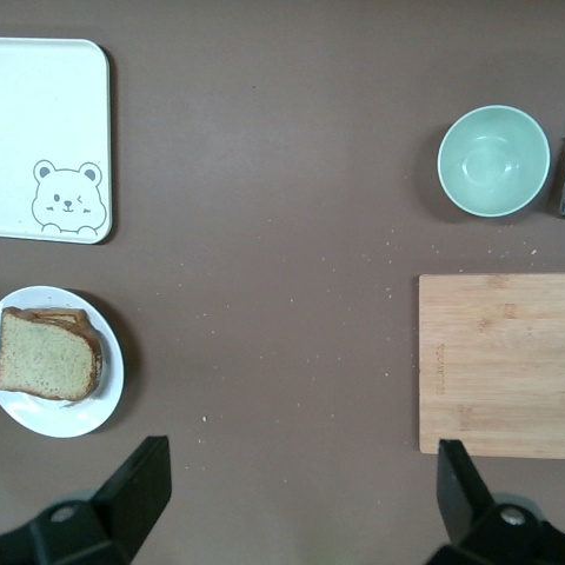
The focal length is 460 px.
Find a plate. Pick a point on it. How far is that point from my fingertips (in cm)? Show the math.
Where the fingertips would meet: pixel (308, 450), depth ~ 16.4 cm
Plate: pixel (112, 377), depth ~ 63.7 cm
Forward = object depth - fingertip depth = 63.7 - 16.4 = 47.3 cm
Right of the fingertips ~ -30.7 cm
Down from the fingertips ~ 7.1 cm
Distance = sqrt(forward**2 + right**2 + down**2) = sqrt(47.3**2 + (-30.7)**2 + 7.1**2) = 56.8 cm
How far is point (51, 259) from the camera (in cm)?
65.7
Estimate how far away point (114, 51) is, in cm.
59.8
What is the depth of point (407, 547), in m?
0.64
